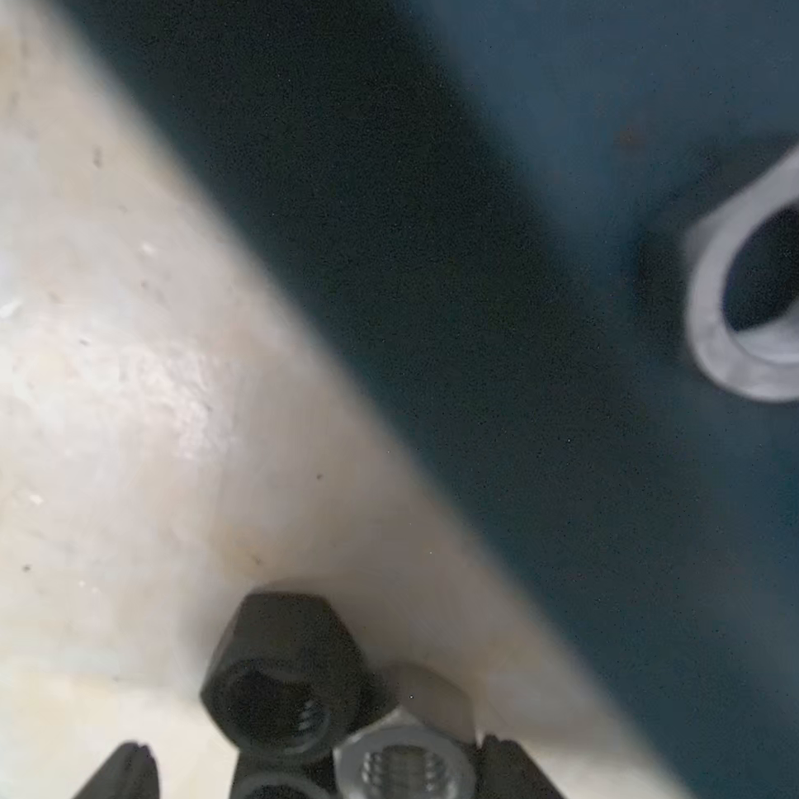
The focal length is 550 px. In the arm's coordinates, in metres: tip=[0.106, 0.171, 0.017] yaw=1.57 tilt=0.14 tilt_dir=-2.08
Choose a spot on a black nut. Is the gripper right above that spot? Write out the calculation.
Black nut: at (282, 685)
Where the gripper would land: (322, 748)
Offset right in the picture ≈ -0.007 m
Offset up in the picture ≈ 0.008 m
Picture right, in the arm's axes = (cos(yaw), sin(yaw)) = (cos(1.57), sin(1.57)) = (0.001, 1.000)
Picture up, in the arm's axes = (-sin(yaw), cos(yaw)) = (-1.000, 0.001)
Move = offset right * picture right + offset up * picture up = -0.007 * (0.001, 1.000) + 0.008 * (-1.000, 0.001) = (-0.008, -0.007) m
New position = tip + move = (0.106, 0.171) + (-0.008, -0.007) = (0.098, 0.164) m
Length of the move = sqrt((-0.008)^2 + (-0.007)^2) = 0.011 m
Lined up (within 0.02 m)? 0.011 < 0.02, so yes
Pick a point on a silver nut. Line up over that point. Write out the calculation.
Silver nut: at (404, 764)
Where the gripper would land: (322, 748)
Offset right in the picture ≈ 0.015 m
Offset up in the picture ≈ -0.007 m
Picture right, in the arm's axes = (cos(yaw), sin(yaw)) = (cos(1.57), sin(1.57)) = (0.001, 1.000)
Picture up, in the arm's axes = (-sin(yaw), cos(yaw)) = (-1.000, 0.001)
Move = offset right * picture right + offset up * picture up = 0.015 * (0.001, 1.000) + (-0.007) * (-1.000, 0.001) = (0.007, 0.015) m
New position = tip + move = (0.106, 0.171) + (0.007, 0.015) = (0.113, 0.186) m
Length of the move = sqrt(0.007^2 + 0.015^2) = 0.017 m
Already lined up (within 0.02 m)? 0.017 < 0.02, so yes
